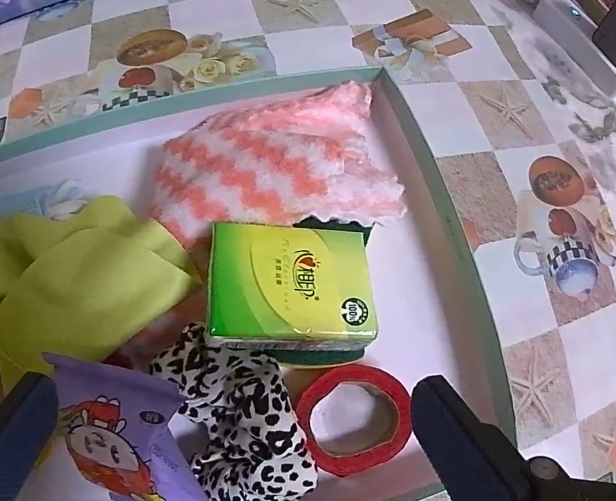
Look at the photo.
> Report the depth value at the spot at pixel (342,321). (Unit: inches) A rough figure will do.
6 in
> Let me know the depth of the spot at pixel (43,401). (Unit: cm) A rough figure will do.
8 cm
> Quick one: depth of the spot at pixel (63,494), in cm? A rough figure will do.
17 cm
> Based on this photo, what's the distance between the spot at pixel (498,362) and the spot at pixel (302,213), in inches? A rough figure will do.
5 in
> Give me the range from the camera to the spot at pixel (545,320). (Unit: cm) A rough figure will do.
23 cm
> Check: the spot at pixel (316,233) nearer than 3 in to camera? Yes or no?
no
